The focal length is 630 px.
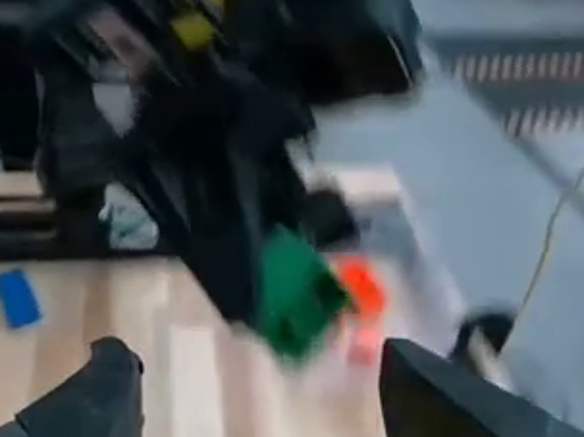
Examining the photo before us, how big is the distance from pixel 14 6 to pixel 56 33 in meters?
0.82

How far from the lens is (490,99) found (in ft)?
10.69

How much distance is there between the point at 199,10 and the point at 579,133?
3144mm

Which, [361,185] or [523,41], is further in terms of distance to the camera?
[523,41]

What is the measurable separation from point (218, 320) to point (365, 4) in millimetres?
446

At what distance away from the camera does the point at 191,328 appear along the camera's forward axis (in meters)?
0.62

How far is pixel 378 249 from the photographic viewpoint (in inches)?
29.45

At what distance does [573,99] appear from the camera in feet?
10.99

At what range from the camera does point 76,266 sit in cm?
67.2

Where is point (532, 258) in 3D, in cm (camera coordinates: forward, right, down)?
(225.3, 80.6, 14.4)

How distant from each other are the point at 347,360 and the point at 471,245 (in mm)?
1764

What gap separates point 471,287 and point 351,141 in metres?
0.95

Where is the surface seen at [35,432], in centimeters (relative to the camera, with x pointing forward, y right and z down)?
(6.7, -2.9, 2.5)

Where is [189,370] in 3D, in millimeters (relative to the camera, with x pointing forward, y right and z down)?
(579, -98, 145)

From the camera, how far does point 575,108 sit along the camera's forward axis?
10.662 ft

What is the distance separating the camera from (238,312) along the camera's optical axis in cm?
19.4

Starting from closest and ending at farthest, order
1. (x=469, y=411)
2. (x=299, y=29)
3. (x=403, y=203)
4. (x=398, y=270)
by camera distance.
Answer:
1. (x=469, y=411)
2. (x=299, y=29)
3. (x=398, y=270)
4. (x=403, y=203)

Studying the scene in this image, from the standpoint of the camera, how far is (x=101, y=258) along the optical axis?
68.8cm

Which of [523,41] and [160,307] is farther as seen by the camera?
[523,41]

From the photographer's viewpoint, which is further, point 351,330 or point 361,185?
point 361,185

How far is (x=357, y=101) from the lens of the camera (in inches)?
10.58

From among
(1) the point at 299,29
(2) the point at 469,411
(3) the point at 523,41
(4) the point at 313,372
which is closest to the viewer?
(2) the point at 469,411

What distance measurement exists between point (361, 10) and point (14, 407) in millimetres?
456
